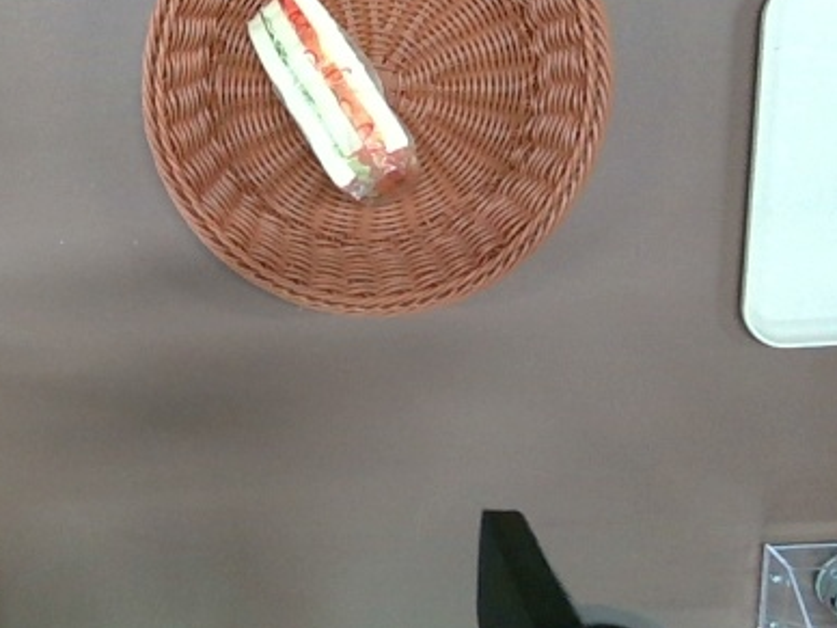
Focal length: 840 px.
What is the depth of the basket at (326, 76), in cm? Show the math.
Physical span ≈ 28.9 cm
Opposite edges: (145, 76), (609, 76)
Span in the image = 609 - 145 = 464 px
Depth = focal length × physical span / span in the image = 840 × 28.9 / 464 = 52.3 cm
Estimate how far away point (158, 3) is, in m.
0.513
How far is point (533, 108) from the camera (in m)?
0.562
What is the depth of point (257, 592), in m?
0.673
